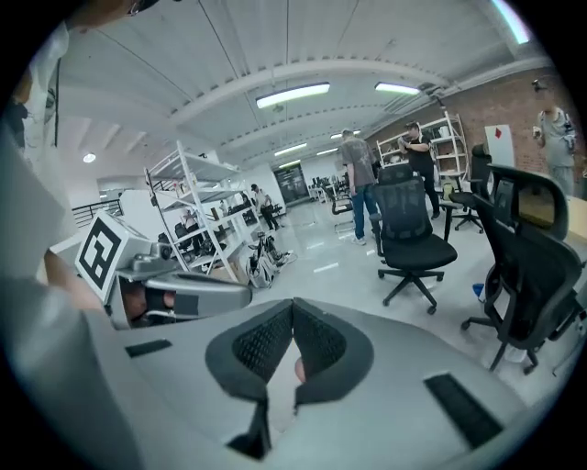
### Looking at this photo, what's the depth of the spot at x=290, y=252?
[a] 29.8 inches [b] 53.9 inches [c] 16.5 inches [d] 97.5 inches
d

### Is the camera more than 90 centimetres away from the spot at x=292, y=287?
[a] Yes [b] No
a

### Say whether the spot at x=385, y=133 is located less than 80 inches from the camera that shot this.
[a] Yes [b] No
b

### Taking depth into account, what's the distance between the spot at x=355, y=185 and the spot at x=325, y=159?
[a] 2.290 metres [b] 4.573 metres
b

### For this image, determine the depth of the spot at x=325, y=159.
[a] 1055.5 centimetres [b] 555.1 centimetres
b

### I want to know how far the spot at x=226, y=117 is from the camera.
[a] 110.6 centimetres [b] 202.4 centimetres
b

